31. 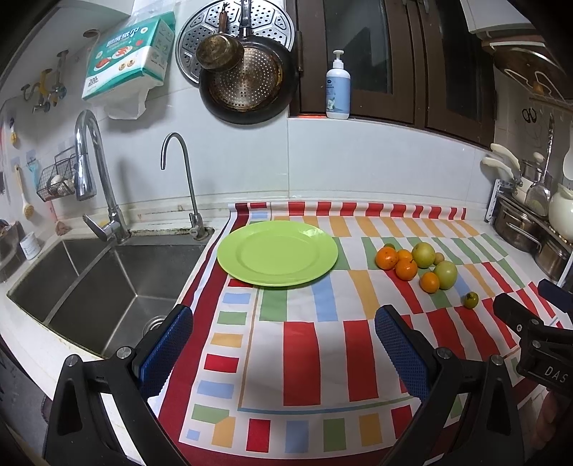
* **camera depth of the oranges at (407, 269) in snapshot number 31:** 326mm
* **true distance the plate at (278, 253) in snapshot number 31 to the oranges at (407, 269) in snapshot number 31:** 236mm
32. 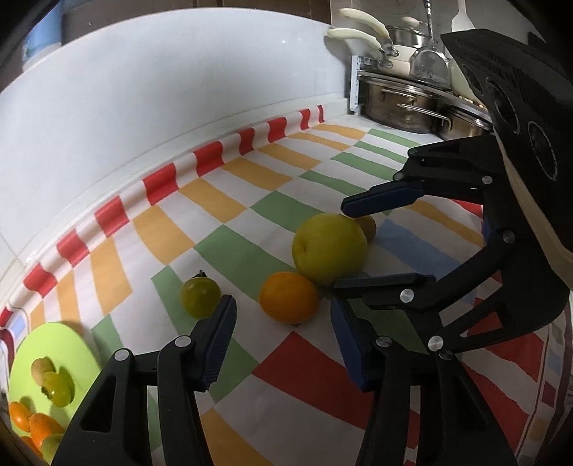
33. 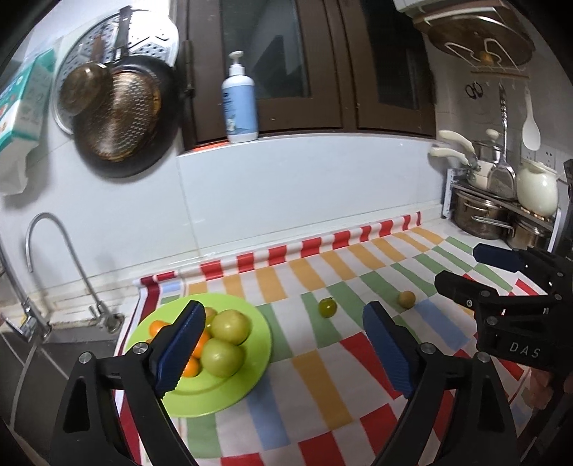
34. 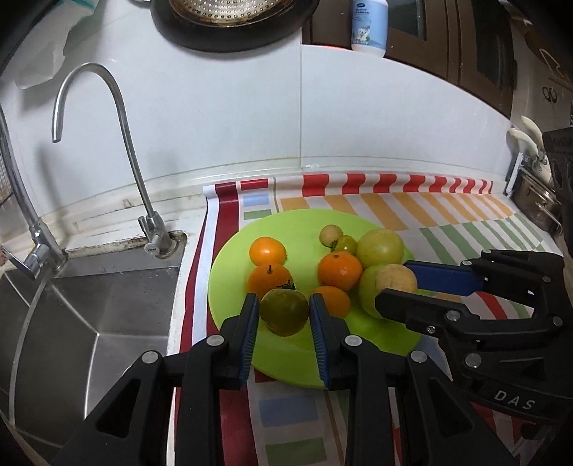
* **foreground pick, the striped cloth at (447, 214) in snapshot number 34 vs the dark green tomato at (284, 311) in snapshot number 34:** the dark green tomato
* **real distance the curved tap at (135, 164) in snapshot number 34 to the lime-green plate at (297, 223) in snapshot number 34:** 214mm
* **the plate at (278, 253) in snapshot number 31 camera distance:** 415mm
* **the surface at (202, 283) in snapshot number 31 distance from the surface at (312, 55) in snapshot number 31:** 599mm
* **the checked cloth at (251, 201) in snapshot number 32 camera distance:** 226mm
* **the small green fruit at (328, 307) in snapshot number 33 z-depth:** 304mm
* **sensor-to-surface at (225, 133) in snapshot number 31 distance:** 476mm
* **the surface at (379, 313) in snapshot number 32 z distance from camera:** 132mm
